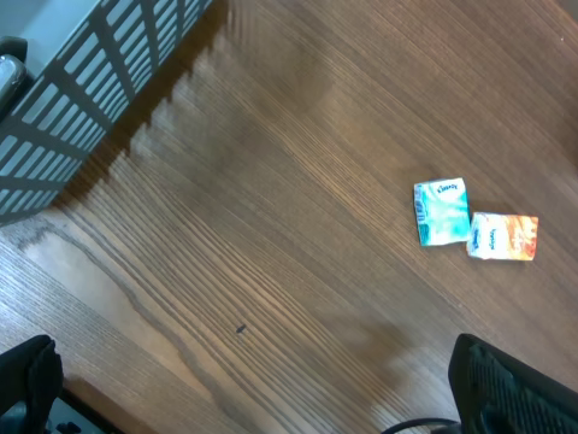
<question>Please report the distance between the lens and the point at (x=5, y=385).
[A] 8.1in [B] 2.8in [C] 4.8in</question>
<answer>B</answer>
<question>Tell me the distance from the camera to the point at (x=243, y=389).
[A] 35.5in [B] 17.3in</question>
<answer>B</answer>
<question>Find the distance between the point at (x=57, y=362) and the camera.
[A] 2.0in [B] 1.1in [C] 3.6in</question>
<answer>C</answer>
